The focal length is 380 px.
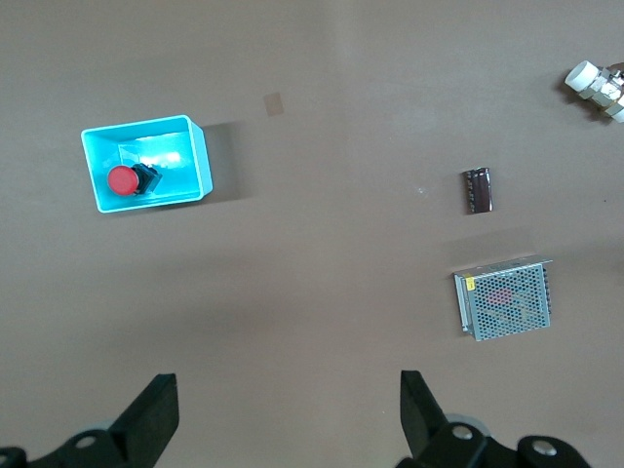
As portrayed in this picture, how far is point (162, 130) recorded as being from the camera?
52.4 cm

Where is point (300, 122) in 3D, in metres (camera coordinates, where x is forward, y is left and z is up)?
(0.539, 0.020, 0.165)

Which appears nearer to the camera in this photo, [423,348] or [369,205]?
[369,205]

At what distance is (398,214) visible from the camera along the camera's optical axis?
21.96 inches

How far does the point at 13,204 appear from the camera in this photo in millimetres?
569

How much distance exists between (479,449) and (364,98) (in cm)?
50.3

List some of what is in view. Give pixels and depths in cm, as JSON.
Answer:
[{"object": "cyan bin", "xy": [201, 161], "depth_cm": 50.9}, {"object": "red button", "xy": [122, 180], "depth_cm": 48.0}]

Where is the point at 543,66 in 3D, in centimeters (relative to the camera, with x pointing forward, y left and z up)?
(51.8, -31.6, 23.7)

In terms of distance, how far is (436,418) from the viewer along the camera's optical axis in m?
0.12

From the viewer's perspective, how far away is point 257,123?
54.1cm

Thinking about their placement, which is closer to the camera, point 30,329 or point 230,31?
point 230,31

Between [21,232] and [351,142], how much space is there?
1.707ft

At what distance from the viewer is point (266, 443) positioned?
627mm

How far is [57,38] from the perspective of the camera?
20.76 inches

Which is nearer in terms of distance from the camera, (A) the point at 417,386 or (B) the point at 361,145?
(A) the point at 417,386

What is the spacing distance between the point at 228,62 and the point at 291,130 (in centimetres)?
12.7

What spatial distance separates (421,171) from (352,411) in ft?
1.30

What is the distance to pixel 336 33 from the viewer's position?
0.52 m
